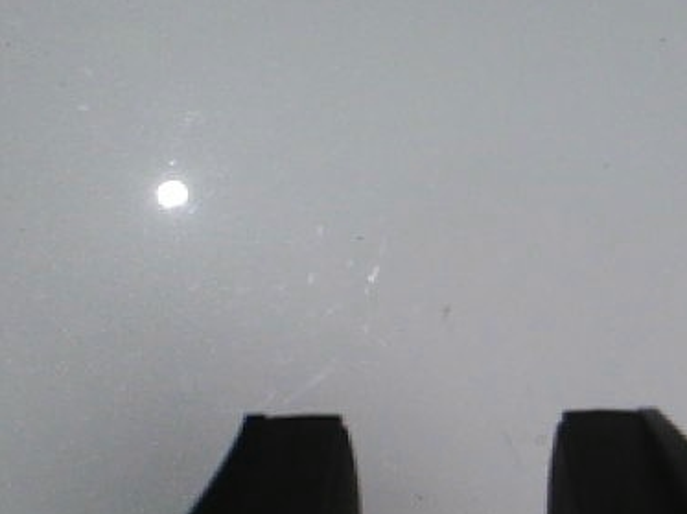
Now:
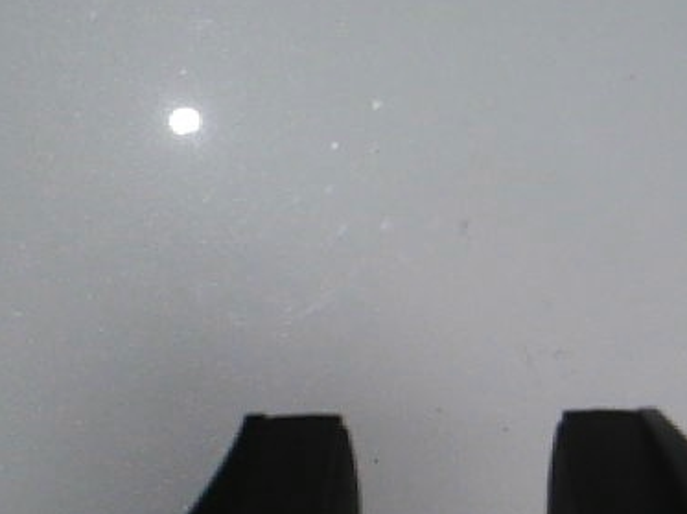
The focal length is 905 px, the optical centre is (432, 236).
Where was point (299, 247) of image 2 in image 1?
[285, 330]
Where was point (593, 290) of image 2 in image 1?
[581, 367]
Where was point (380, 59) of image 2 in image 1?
[365, 142]
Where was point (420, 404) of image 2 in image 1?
[408, 487]
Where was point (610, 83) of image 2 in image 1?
[592, 161]
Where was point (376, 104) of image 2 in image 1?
[362, 185]
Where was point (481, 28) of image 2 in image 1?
[464, 110]
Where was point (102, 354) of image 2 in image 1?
[87, 443]
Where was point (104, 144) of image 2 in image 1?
[93, 231]
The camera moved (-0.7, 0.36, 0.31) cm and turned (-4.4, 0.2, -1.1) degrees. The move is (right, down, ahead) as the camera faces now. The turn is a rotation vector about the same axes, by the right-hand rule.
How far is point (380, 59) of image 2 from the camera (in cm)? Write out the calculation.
Match in image 1: (365, 142)
Lens distortion: small
Without the rotation = (365, 142) rotated by (4.4, -0.2, 1.1) degrees = (364, 70)
Parallax in x = 364 - 380 = -16 px
Pixels from centre = 364 - 432 = -68 px
Depth = (focal length × move right - pixels from centre × move ahead) / parallax = (905 × (-0.7) - (-68) × 0.31) / (-16) = (-633.5 - (-21.08)) / (-16) = -612.42 / (-16) = 38.3 cm
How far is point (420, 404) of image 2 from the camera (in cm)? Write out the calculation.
Match in image 1: (408, 487)
Lens distortion: small
Without the rotation = (408, 487) rotated by (4.4, -0.2, 1.1) degrees = (401, 413)
Parallax in x = 401 - 420 = -19 px
Pixels from centre = 401 - 432 = -31 px
Depth = (focal length × move right - pixels from centre × move ahead) / parallax = (905 × (-0.7) - (-31) × 0.31) / (-19) = (-633.5 - (-9.61)) / (-19) = -623.89 / (-19) = 32.8 cm
